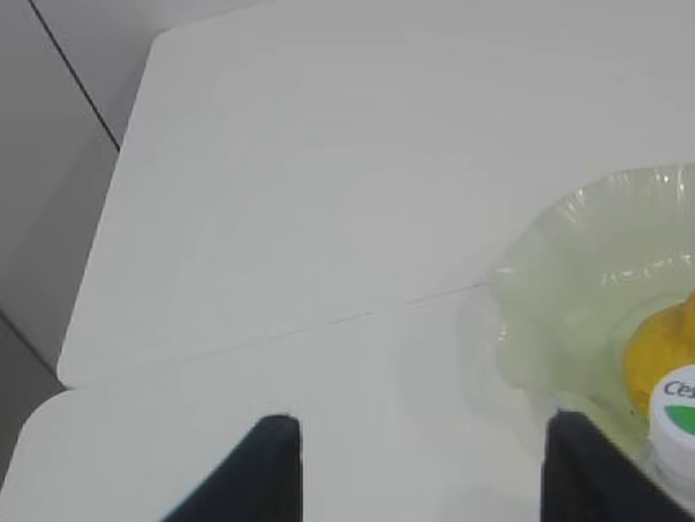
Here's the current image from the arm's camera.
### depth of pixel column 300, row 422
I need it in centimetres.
49.7 centimetres or so.

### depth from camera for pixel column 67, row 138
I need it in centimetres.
It's about 113.5 centimetres away.

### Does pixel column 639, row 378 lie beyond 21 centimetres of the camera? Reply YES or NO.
YES

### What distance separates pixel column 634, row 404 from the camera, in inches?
That's 16.0 inches.

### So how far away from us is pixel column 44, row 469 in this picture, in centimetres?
Estimated at 53.3 centimetres.

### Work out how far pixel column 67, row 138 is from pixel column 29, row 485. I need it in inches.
Close to 27.8 inches.

